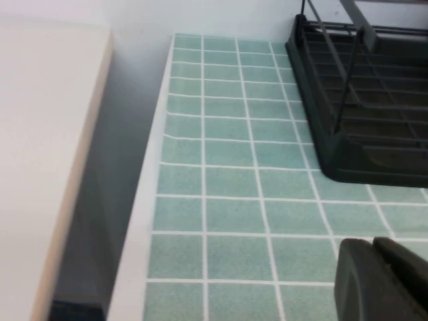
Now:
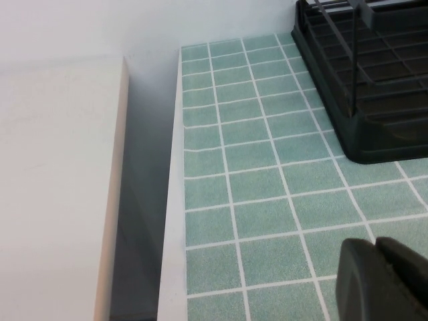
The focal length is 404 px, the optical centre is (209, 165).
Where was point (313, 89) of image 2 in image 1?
[299, 101]
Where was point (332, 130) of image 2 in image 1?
[311, 144]
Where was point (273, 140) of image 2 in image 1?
[254, 142]
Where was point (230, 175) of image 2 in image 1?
[206, 168]
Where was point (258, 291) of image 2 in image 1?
[219, 285]
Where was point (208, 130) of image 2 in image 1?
[190, 120]
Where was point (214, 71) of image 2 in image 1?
[204, 64]
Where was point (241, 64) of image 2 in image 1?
[232, 63]
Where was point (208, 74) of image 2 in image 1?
[199, 66]
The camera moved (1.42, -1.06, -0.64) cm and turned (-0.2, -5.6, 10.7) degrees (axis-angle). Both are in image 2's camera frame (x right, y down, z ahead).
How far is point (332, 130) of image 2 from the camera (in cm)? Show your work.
Match in image 1: (311, 144)
Lens distortion: small
Without the rotation = (311, 144) rotated by (0.2, 5.6, -10.7) degrees = (348, 119)
Disparity in x = 348 - 332 = 16 px
Pixels from centre = 348 - 209 = 139 px
Depth = (focal length · move right - pixels from centre · move ahead) / disparity = (404 · 1.42 - 139 · (-0.64)) / 16 = (573.68 - (-88.96)) / 16 = 662.64 / 16 = 41.4 cm
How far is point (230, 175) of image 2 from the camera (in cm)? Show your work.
Match in image 1: (206, 168)
Lens distortion: small
Without the rotation = (206, 168) rotated by (0.2, 5.6, -10.7) degrees = (246, 163)
Disparity in x = 246 - 230 = 16 px
Pixels from centre = 246 - 209 = 37 px
Depth = (focal length · move right - pixels from centre · move ahead) / disparity = (404 · 1.42 - 37 · (-0.64)) / 16 = (573.68 - (-23.68)) / 16 = 597.36 / 16 = 37.3 cm
